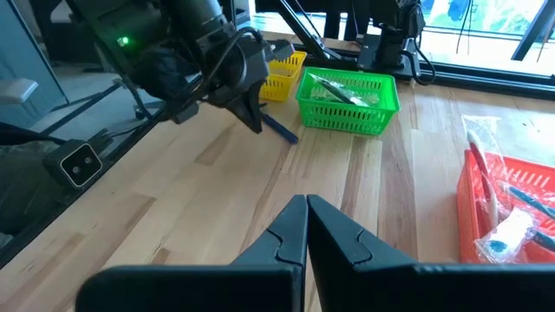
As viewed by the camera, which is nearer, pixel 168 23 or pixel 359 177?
pixel 168 23

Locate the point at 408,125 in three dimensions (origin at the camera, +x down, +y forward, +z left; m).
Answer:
(-0.052, 0.474, -0.212)

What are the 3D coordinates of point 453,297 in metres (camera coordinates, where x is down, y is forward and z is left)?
(0.018, 0.035, -0.021)

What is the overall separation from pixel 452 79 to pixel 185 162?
1.776 ft

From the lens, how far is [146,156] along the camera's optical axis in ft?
1.33

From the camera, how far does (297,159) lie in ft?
1.33

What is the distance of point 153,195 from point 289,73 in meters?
0.34

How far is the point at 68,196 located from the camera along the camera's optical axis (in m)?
0.34

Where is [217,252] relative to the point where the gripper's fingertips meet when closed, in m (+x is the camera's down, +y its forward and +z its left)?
(0.084, 0.187, 0.080)

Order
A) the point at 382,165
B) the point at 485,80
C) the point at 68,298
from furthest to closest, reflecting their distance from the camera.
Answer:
the point at 485,80 > the point at 382,165 > the point at 68,298

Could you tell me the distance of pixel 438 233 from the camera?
1.041 feet

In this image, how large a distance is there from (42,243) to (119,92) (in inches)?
86.49

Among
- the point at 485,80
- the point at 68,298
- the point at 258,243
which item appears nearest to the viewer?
the point at 258,243

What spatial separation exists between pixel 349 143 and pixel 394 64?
262 millimetres

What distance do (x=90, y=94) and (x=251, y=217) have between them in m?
2.37

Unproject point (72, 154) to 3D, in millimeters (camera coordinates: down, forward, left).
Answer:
(-2, 331, 251)

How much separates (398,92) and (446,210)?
28.9cm

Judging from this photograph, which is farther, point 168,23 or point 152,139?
point 152,139

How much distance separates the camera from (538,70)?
0.60m

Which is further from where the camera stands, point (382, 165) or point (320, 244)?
point (382, 165)

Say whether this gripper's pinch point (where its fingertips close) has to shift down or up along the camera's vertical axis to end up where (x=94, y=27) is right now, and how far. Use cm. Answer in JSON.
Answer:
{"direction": "up", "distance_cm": 14.3}

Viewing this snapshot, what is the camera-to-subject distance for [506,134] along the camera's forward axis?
45.7 cm

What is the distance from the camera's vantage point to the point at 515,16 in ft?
8.20

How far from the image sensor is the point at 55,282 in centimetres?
27.1

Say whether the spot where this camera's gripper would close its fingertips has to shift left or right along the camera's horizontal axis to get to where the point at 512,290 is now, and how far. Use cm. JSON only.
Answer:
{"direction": "right", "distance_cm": 1.8}

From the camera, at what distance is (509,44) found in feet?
8.74

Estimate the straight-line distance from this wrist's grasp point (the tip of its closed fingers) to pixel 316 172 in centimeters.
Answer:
28.1
